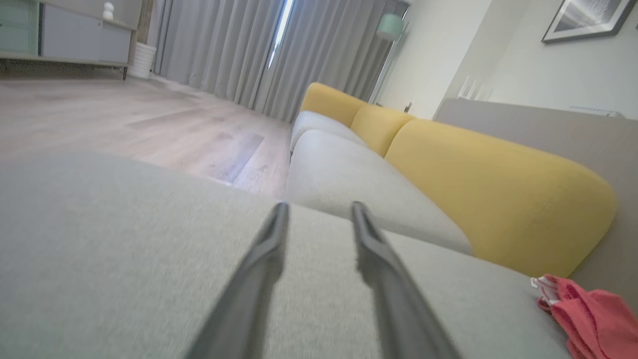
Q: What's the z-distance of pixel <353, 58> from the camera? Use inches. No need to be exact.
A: I'd say 133in.
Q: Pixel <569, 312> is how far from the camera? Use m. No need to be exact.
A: Somewhere near 0.33m.
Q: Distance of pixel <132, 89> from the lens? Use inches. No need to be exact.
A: 85in from the camera.
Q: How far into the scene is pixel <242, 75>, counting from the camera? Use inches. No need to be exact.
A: Roughly 131in.
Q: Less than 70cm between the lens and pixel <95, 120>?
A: no
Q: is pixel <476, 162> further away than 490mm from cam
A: yes
